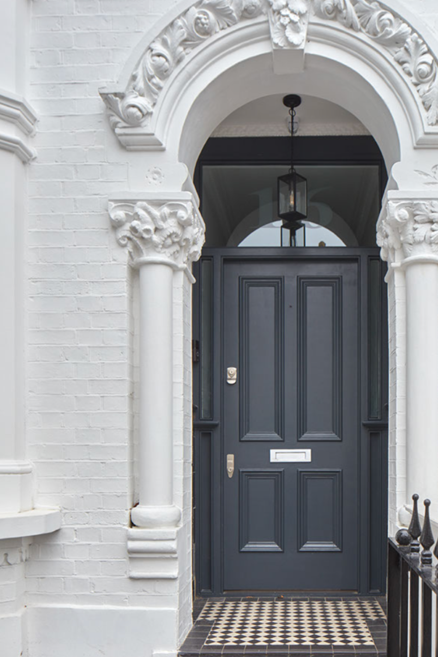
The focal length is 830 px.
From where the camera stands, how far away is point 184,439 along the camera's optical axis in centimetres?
489

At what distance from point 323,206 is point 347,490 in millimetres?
2068

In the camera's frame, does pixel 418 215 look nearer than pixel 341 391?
Yes

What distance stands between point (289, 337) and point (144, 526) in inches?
74.4

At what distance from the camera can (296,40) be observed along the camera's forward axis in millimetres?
4766

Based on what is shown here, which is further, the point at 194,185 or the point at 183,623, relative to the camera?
the point at 194,185

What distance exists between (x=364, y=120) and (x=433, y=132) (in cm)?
68

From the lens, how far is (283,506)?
5.77m

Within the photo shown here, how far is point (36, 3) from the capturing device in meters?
4.92

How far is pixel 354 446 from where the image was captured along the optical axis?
228 inches

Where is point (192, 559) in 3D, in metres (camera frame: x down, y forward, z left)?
(1.49, 5.33, 0.17)

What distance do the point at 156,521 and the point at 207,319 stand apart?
5.88 feet

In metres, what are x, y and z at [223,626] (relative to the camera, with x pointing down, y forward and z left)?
(1.78, 4.94, -0.02)

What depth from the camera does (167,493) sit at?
4656 millimetres

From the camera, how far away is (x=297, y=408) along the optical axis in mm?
5828

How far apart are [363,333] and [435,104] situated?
177 centimetres

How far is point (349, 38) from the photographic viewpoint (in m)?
4.79

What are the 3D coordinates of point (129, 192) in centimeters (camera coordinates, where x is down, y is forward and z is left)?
(-78, 475, 51)

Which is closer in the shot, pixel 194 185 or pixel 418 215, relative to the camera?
pixel 418 215

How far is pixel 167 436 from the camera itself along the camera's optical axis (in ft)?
15.3

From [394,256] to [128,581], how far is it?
2380 mm
